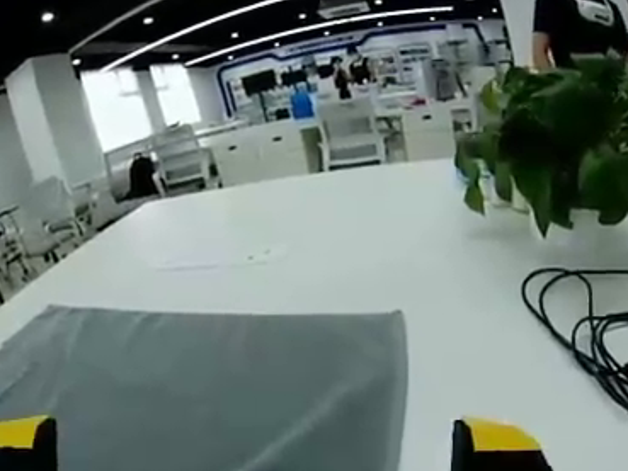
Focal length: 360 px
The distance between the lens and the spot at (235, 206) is 101 cm.
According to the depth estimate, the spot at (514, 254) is 51 cm from the camera.
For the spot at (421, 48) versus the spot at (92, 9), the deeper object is the spot at (421, 48).
